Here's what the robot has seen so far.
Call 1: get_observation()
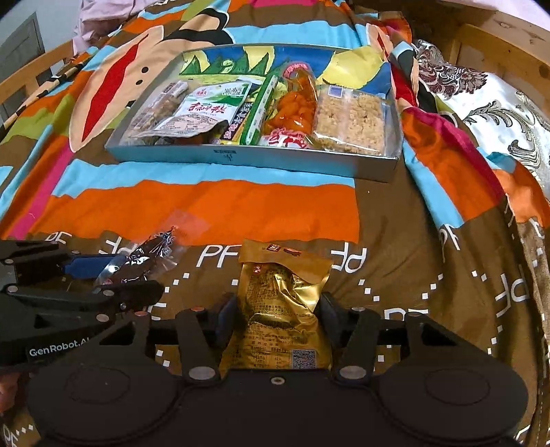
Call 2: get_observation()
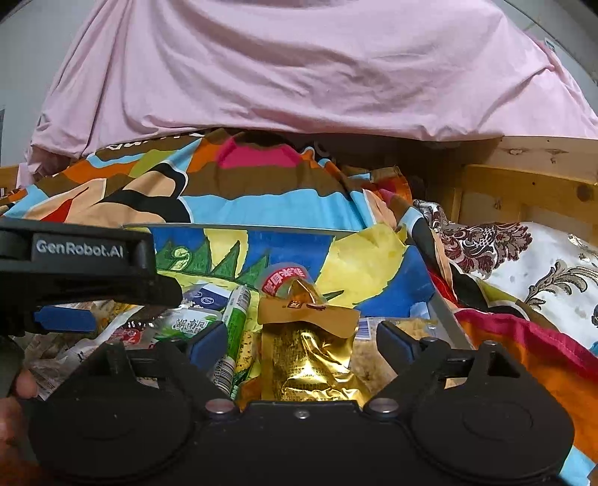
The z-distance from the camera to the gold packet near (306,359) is 15 cm.
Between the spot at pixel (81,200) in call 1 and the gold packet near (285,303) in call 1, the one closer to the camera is the gold packet near (285,303) in call 1.
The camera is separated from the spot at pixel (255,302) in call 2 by 25 cm.
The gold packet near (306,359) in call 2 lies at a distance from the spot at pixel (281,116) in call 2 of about 47 cm.
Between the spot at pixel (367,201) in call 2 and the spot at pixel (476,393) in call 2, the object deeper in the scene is the spot at pixel (367,201) in call 2.
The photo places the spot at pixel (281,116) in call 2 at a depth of 48 cm.
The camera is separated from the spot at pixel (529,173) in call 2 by 32 cm.
